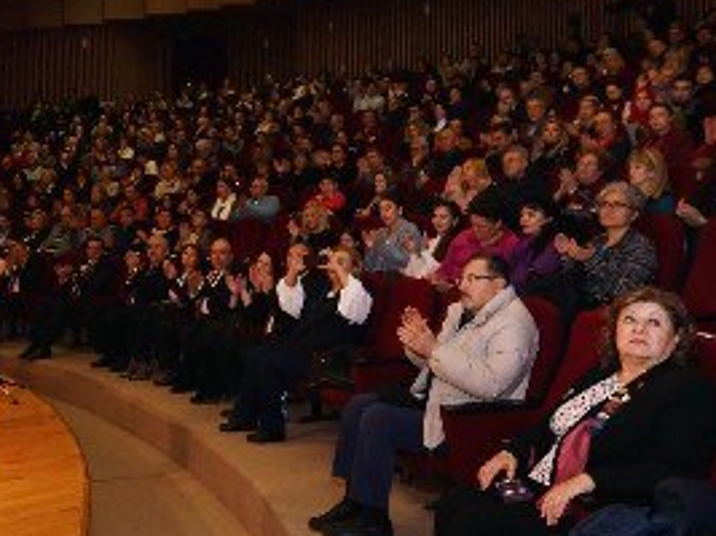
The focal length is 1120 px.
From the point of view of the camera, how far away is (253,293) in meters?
5.43

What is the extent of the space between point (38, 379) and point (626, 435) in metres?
5.18

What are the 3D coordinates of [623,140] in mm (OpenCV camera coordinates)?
(1293, -625, 5754)

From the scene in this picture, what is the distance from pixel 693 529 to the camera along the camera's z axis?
187 centimetres

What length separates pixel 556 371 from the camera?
3.11 m

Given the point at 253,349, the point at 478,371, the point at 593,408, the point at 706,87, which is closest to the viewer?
the point at 593,408

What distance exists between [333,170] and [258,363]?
3289 millimetres

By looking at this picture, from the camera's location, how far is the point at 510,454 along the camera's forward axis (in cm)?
248

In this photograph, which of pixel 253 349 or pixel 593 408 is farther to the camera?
pixel 253 349

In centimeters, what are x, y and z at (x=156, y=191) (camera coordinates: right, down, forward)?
(-155, -59, 849)

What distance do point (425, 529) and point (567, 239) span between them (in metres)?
1.26

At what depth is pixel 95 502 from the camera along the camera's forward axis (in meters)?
4.11

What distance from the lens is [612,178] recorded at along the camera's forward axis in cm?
509

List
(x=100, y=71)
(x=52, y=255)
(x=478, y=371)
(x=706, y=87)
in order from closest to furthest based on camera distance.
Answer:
(x=478, y=371) → (x=706, y=87) → (x=52, y=255) → (x=100, y=71)

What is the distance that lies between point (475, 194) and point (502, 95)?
264 centimetres

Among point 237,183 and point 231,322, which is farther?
point 237,183

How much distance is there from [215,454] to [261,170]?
3840mm

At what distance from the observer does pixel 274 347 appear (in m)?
4.45

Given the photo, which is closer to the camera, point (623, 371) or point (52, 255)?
point (623, 371)

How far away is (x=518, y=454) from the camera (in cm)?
252

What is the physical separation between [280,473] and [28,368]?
11.2ft

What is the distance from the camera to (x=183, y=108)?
11.7m

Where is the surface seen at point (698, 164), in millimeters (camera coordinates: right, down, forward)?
(1407, -428, 4907)
